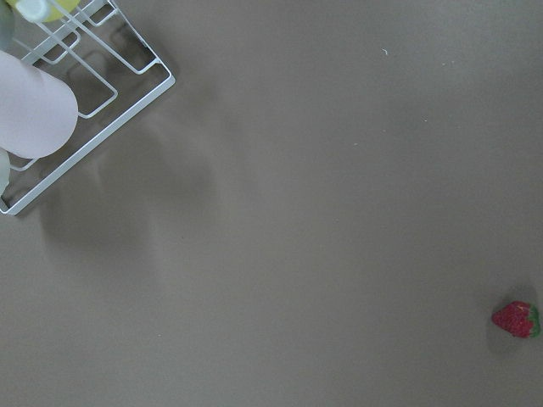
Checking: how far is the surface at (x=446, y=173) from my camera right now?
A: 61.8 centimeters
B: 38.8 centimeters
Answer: B
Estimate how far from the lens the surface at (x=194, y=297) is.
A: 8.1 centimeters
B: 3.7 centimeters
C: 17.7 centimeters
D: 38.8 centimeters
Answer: D
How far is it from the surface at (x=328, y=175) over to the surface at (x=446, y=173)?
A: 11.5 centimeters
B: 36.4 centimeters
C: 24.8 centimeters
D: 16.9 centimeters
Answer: A
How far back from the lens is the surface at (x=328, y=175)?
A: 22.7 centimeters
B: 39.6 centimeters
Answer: B
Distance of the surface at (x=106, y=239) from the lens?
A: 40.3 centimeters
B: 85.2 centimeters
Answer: A
